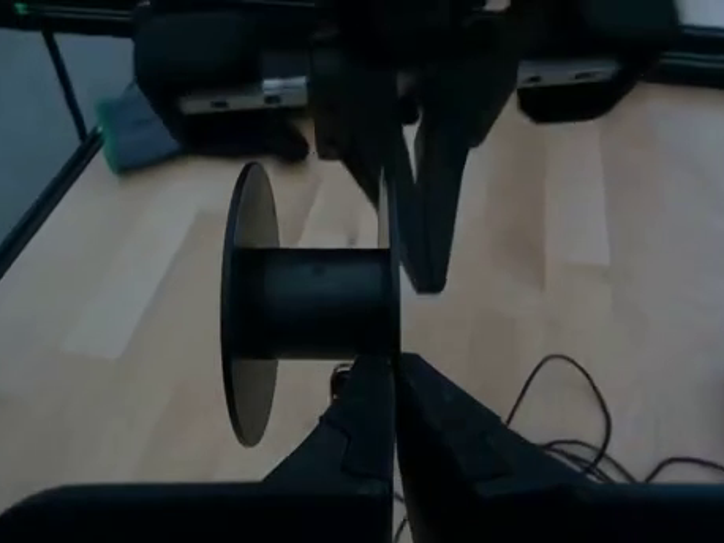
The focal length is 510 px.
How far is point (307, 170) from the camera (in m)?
0.420
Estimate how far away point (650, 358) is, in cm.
30.6
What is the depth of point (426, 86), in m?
0.177
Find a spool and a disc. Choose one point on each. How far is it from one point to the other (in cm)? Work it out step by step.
Spool: at (310, 299), depth ≈ 11.8 cm
Disc: at (250, 372), depth ≈ 12.1 cm
Difference across the image ≈ 2.3 cm
Depth difference = 12.1 - 11.8 = 0.3 cm
Total distance = √(difference across the image² + depth difference²) = √(2.3² + 0.3²) = 2.3 cm
